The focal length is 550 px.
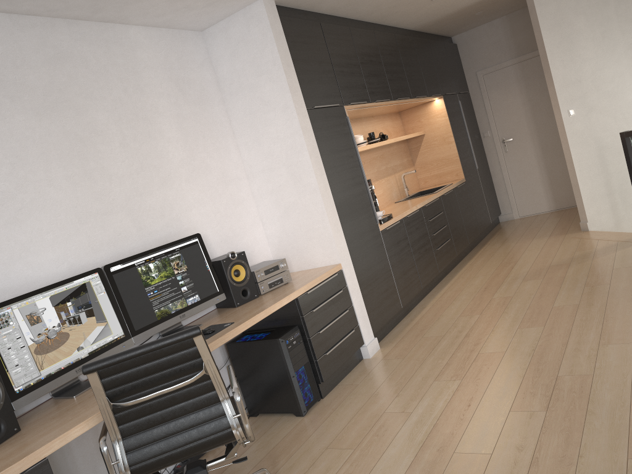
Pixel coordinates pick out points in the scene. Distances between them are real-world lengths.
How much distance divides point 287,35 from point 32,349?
2.72 m

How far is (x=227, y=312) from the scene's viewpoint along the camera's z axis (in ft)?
11.4

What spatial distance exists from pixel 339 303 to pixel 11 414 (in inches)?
86.0

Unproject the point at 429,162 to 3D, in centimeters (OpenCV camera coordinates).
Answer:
(144, -95, 697)

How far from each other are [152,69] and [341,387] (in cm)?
249

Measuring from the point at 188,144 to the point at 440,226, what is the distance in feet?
9.98

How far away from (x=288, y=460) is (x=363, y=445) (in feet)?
1.37

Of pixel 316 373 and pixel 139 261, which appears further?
pixel 316 373

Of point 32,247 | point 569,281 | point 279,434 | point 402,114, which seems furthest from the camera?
point 402,114

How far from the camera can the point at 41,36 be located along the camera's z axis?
9.91 feet

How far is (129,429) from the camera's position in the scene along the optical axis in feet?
7.29

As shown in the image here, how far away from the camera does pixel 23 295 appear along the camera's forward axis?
2.54 m

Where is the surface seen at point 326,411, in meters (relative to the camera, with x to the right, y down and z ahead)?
(0.07, 1.09, 3.40)

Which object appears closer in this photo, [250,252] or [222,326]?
[222,326]

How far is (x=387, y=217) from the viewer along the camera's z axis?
483cm

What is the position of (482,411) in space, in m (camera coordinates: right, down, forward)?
(0.87, 0.91, 2.84)

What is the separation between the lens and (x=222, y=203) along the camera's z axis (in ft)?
13.0

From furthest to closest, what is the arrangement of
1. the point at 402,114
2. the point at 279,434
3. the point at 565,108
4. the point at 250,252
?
the point at 402,114, the point at 565,108, the point at 250,252, the point at 279,434

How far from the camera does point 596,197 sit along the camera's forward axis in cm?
587

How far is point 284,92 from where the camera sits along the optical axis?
12.8 ft

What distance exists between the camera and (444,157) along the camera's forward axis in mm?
6854

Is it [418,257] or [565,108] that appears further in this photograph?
[565,108]

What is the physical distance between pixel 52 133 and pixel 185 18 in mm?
1335
